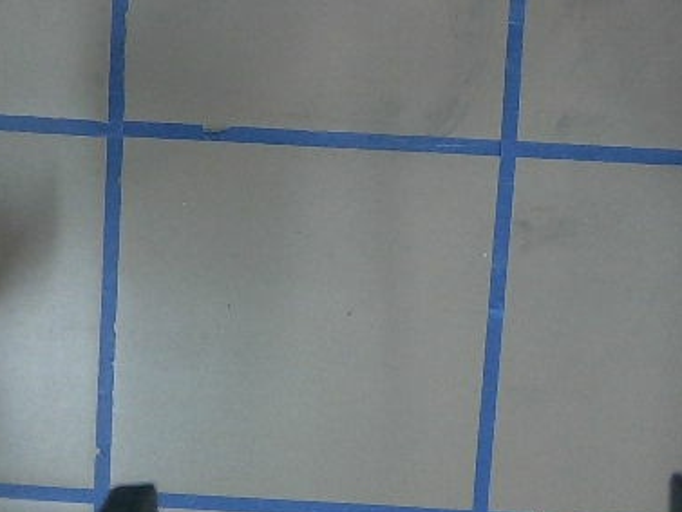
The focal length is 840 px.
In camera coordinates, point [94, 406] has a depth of 549 millimetres.
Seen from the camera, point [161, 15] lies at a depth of 504 millimetres.
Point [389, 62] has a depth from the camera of 506 millimetres.
